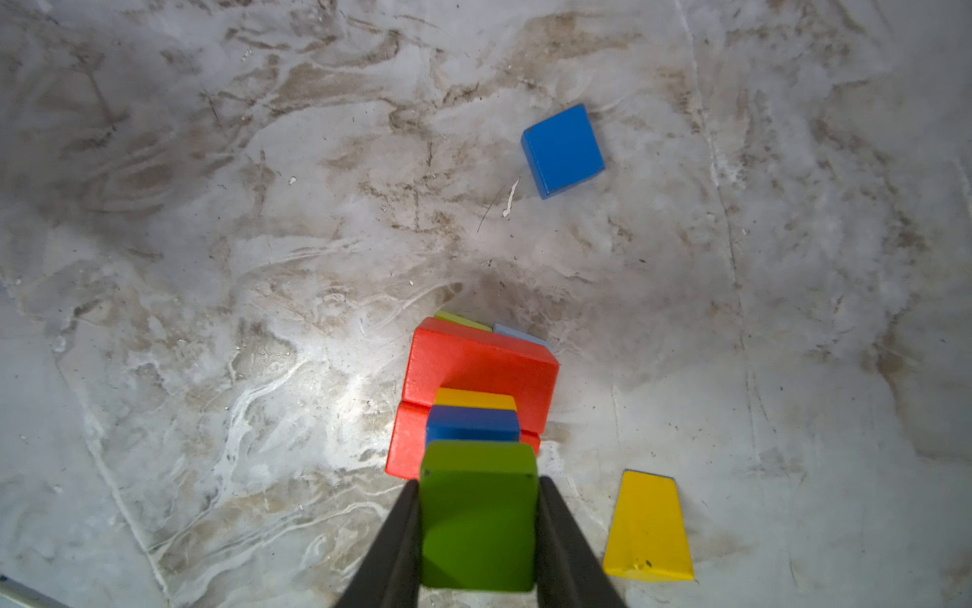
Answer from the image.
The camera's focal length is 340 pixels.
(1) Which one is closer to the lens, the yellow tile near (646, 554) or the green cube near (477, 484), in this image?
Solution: the green cube
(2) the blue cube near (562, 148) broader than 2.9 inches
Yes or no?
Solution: no
